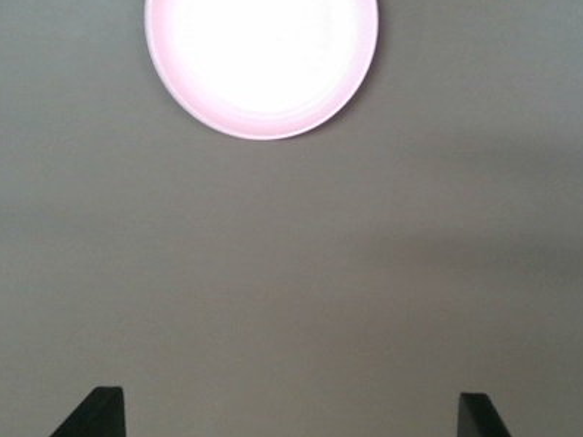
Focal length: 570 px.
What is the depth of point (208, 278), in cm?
56.4
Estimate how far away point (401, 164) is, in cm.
53.0
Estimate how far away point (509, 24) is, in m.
0.497
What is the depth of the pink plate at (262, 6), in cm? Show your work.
Real span: about 19.8 cm
Opposite edges: (145, 18), (377, 18)
Apparent span = 377 - 145 = 232 px
Distance = focal length * real span / apparent span = 570 * 19.8 / 232 = 48.6 cm
